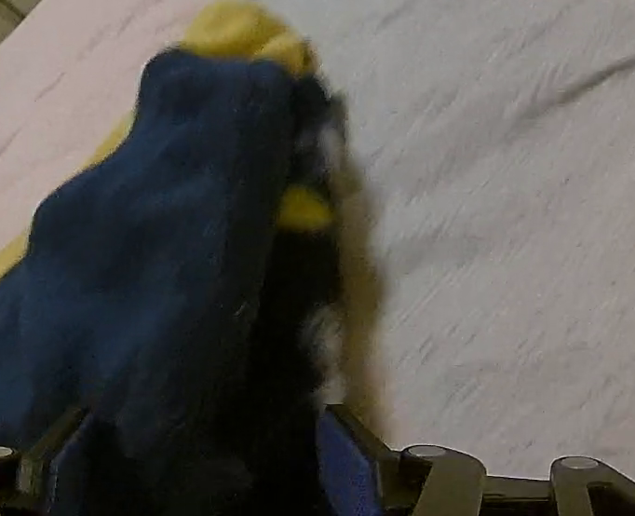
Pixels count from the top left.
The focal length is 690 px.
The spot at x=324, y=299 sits 24cm from the camera.
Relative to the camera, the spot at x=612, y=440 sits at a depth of 16cm.
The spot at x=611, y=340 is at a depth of 18cm.
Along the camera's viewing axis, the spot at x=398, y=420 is 20cm out.
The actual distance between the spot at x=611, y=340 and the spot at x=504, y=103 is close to 11cm.
